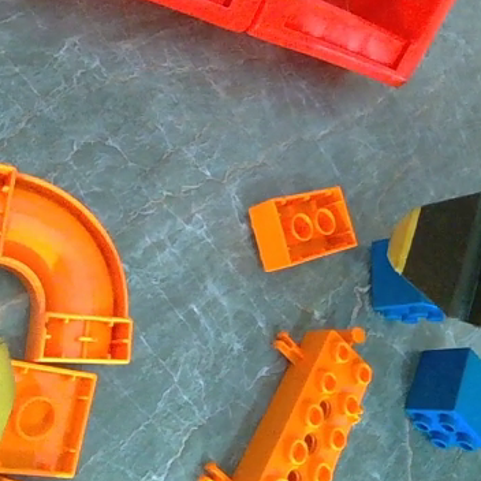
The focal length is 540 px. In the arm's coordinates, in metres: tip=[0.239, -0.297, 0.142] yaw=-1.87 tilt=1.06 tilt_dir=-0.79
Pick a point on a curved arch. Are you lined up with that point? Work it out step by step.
Curved arch: pixel (19, 223)
Where the gripper would land if lowered vertically: (47, 384)
Gap right in the picture ≈ -0.019 m
Gap up in the picture ≈ 0.052 m
Picture right, in the arm's axes = (cos(yaw), sin(yaw)) = (cos(-1.87), sin(-1.87)) = (-0.295, -0.956)
Picture up, in the arm's axes = (-sin(yaw), cos(yaw)) = (0.956, -0.295)
Move = gap right × picture right + gap up × picture up = -0.019 × (-0.295, -0.956) + 0.052 × (0.956, -0.295) = (0.055, 0.003) m
New position = tip + move = (0.239, -0.297) + (0.055, 0.003) = (0.294, -0.294) m
Distance to move = √(0.055² + 0.003²) = 0.055 m
Lined up (within 0.02 m)? 0.055 ≥ 0.02, so no
